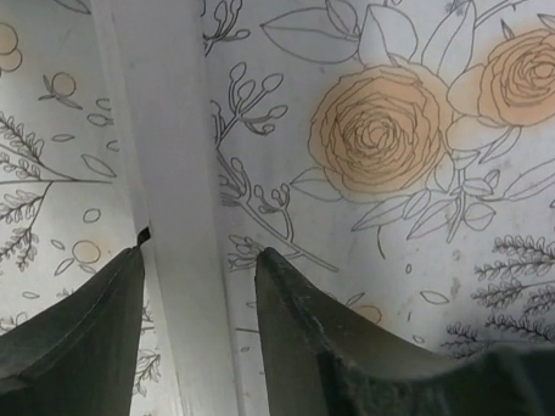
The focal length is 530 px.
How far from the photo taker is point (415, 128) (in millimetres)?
153

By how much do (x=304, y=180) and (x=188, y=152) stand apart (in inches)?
1.41

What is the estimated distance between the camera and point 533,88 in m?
0.151

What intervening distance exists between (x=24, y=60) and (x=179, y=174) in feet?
0.174

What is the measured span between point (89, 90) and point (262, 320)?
0.256 ft

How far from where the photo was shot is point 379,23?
139mm

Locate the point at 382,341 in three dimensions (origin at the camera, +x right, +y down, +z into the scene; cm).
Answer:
(1.6, 2.1, 8.5)

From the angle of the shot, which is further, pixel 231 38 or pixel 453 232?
pixel 453 232

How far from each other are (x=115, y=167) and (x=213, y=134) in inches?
1.23

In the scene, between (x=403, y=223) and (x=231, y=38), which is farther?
(x=403, y=223)

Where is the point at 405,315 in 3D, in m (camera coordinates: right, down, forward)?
(0.042, 0.036, 0.184)

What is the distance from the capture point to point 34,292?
16.9cm

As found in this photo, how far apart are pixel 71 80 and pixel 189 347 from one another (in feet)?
0.310

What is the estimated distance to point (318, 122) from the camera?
0.150 metres

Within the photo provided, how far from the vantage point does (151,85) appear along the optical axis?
0.137m

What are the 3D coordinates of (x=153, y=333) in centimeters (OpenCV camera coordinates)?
(-4.3, 4.4, 18.1)

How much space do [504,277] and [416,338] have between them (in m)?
0.035

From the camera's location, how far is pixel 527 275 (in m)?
0.179

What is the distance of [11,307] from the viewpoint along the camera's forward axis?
0.563ft

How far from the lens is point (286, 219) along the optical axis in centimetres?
16.4

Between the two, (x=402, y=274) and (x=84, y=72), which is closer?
(x=84, y=72)
